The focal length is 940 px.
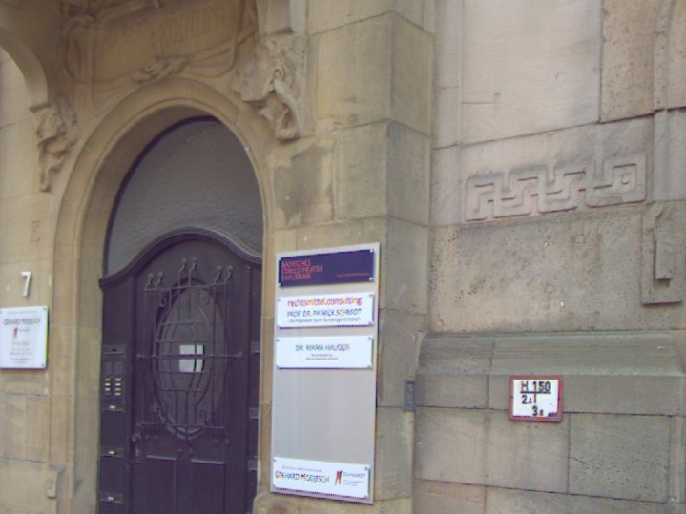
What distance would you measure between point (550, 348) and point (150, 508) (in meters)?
2.78

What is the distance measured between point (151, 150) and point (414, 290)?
2.46 meters

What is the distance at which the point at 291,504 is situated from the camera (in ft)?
15.4

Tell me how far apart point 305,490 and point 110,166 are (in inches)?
104

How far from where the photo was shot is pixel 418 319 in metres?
4.80

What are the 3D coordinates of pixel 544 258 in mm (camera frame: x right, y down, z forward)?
(924, 18, 4530)

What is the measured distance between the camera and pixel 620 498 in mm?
4037

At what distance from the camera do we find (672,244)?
418 centimetres

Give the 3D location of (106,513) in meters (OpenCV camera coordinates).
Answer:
(-1.57, 1.63, 5.98)

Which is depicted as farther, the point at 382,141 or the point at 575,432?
the point at 382,141

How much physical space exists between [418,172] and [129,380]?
2355 mm

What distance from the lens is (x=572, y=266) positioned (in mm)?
4408

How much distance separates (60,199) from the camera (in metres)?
6.13

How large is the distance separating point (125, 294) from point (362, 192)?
2.13 metres

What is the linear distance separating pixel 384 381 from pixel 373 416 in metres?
0.18

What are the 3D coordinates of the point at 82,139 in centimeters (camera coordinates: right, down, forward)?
(-168, -73, 604)

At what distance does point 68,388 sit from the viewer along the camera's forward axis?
5979 millimetres

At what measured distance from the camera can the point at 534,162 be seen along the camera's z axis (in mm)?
4598

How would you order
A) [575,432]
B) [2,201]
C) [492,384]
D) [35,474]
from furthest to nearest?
[2,201]
[35,474]
[492,384]
[575,432]

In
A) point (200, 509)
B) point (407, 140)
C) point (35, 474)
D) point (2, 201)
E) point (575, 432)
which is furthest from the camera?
point (2, 201)

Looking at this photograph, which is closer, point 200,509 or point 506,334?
point 506,334

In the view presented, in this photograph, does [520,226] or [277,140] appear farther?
[277,140]

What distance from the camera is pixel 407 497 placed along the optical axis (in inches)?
183
